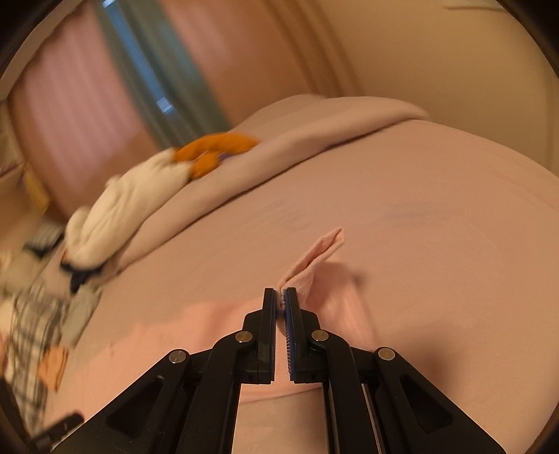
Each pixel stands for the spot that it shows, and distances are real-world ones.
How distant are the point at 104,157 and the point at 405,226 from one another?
5.282ft

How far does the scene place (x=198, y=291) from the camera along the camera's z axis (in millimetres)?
331

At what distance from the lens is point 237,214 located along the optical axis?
46.2cm

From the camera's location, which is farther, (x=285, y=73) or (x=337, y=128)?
(x=285, y=73)

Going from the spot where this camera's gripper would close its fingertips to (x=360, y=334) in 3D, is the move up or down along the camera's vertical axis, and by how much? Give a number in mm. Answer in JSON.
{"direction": "down", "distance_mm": 45}

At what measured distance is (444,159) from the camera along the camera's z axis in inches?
10.99

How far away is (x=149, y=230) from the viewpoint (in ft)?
1.807

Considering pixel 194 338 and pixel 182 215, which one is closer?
pixel 194 338

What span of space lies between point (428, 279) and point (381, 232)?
90 millimetres

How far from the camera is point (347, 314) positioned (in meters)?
0.182

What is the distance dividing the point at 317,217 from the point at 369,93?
1326 mm

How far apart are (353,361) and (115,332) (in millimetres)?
531

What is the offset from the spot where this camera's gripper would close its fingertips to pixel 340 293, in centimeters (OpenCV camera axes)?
(5.8, 1.6, 7.3)

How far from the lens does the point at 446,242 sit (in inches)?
7.38

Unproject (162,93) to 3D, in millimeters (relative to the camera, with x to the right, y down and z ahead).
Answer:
(-675, -850, 896)

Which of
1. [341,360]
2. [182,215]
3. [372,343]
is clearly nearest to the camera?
[341,360]

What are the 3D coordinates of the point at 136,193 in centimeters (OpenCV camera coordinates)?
(-43.4, -14.2, 53.8)

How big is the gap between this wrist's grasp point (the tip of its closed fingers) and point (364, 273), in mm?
128

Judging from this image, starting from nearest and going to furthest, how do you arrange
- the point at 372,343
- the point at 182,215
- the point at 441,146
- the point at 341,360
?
1. the point at 341,360
2. the point at 372,343
3. the point at 441,146
4. the point at 182,215

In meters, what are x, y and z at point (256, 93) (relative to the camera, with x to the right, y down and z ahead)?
(-0.135, -0.858, 1.048)

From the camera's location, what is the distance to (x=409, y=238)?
0.219 metres

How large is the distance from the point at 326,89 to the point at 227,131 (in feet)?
2.230

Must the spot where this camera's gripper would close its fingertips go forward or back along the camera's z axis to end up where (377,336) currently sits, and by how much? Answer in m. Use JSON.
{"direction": "forward", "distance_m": 0.033}

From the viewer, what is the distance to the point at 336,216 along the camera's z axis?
1.015ft

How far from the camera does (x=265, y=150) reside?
0.498 meters

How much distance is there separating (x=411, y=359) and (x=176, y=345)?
27.7 centimetres

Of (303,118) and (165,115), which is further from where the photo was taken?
(165,115)
